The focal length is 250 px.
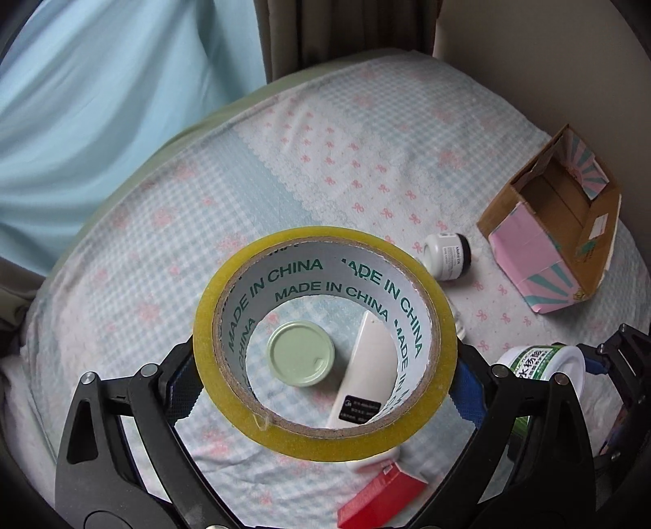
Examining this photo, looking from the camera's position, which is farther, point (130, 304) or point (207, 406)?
point (130, 304)

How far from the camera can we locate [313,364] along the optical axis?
0.229m

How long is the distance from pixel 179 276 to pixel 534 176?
1.889ft

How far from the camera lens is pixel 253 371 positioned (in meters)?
0.259

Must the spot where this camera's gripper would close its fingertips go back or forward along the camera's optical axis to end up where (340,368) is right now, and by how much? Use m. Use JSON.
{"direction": "forward", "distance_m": 0.127}

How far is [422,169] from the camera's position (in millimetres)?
351

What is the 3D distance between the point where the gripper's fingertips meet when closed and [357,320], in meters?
0.159

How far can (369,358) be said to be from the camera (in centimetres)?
24.5

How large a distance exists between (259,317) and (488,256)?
306 mm

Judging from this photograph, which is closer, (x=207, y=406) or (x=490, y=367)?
(x=490, y=367)

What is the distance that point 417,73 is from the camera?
18.45 inches

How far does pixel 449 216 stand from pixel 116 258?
0.551 m

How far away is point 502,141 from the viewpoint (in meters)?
0.368

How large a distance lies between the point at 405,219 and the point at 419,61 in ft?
1.695

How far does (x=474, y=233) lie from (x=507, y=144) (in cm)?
24.3

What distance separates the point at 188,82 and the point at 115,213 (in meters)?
0.450

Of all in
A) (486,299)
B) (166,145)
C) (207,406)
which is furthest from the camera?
(166,145)

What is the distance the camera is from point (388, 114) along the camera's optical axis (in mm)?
408

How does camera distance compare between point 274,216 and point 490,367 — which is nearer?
point 490,367

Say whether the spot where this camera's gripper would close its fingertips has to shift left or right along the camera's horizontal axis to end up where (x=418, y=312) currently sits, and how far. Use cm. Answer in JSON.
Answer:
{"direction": "right", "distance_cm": 3.8}

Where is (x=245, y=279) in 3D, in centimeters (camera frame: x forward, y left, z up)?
(9.8, 3.3, -1.3)

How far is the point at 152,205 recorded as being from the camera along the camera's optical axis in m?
0.369

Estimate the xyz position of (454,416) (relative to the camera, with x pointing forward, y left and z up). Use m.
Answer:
(0.218, -0.150, -0.196)

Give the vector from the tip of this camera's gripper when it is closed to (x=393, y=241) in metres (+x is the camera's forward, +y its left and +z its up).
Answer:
(0.183, -0.085, 0.044)

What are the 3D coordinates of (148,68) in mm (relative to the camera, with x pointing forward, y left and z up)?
(406, 476, 484)

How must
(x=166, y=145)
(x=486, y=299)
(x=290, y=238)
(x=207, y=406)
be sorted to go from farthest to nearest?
(x=166, y=145) > (x=486, y=299) > (x=207, y=406) > (x=290, y=238)

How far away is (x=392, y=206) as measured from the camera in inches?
12.95
